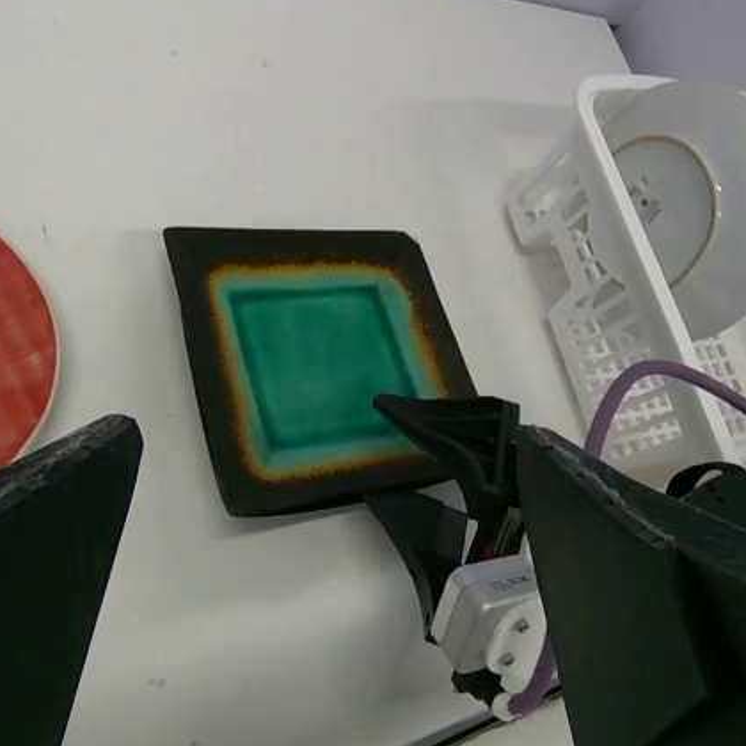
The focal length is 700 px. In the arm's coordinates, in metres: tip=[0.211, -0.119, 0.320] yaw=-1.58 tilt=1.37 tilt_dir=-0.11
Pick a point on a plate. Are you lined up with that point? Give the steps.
Plate: pixel (306, 324)
Where the gripper would land if lowered straight down: (106, 601)
Offset right in the image ≈ 0.104 m
Offset up in the image ≈ 0.195 m
Image right, in the arm's axes = (cos(yaw), sin(yaw)) = (cos(-1.58), sin(-1.58)) = (-0.009, -1.000)
Image up, in the arm's axes = (-sin(yaw), cos(yaw)) = (1.000, -0.009)
Move = offset right × image right + offset up × image up = 0.104 × (-0.009, -1.000) + 0.195 × (1.000, -0.009) = (0.194, -0.106) m
Goal = tip + move = (0.211, -0.119) + (0.194, -0.106) = (0.405, -0.225) m
Length of the move = √(0.194² + (-0.106)²) = 0.221 m
Lined up (within 0.02 m)? 0.221 ≥ 0.02, so no
